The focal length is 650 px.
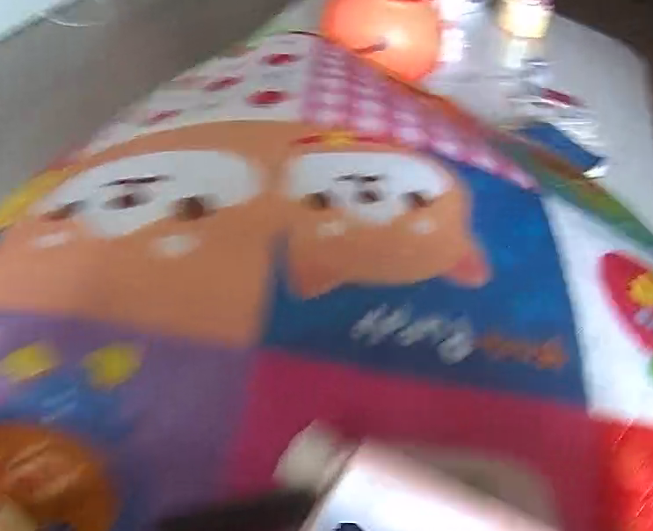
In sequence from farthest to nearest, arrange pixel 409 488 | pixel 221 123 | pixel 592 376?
1. pixel 221 123
2. pixel 592 376
3. pixel 409 488

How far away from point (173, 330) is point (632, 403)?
267mm

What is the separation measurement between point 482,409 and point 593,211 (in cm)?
26.1

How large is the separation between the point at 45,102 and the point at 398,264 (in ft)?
4.320

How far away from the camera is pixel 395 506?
9.13 inches

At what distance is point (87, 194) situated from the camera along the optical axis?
41.2 cm

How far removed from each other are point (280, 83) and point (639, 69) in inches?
34.76

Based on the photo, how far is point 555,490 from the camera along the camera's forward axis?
309 mm

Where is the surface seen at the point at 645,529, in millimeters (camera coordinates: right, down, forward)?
(177, 129, 300)

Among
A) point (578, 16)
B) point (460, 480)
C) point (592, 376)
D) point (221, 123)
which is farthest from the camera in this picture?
point (578, 16)

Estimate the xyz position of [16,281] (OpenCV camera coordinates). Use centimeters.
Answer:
(-17.6, 0.5, 34.6)

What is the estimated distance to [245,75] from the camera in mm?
542

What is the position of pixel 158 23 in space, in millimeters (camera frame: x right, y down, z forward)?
(-455, -721, 1785)

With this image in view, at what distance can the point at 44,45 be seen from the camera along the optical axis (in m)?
1.632

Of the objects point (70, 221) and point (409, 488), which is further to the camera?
point (70, 221)

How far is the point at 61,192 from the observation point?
1.400ft

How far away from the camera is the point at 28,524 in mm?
248

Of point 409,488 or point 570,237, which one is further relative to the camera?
point 570,237

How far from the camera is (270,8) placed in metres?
1.952

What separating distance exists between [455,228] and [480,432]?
143 mm

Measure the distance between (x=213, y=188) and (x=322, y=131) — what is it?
10.0 cm

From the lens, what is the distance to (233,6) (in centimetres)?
192.3
